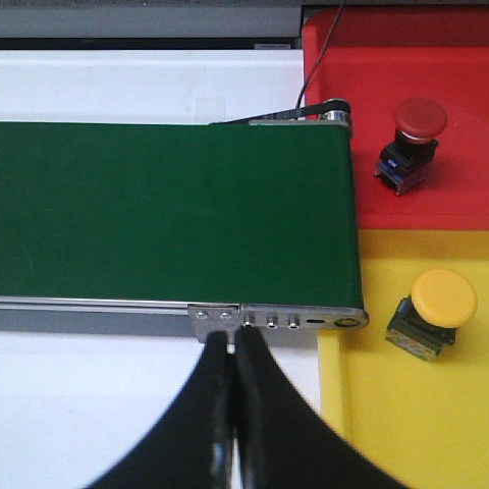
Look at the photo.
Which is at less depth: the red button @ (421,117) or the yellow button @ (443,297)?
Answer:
yellow button
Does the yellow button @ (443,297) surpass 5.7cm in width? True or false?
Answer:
False.
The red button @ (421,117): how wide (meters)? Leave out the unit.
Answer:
0.036
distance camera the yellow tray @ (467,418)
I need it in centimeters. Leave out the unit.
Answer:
33.8
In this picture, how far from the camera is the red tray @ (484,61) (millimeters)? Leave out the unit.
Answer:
504
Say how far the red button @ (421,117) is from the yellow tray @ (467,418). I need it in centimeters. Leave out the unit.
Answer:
21.2
